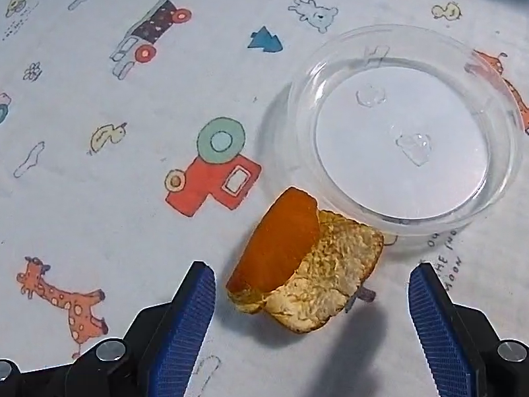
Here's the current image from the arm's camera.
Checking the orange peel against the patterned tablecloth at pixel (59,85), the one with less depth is the orange peel.
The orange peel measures 3.8 cm across.
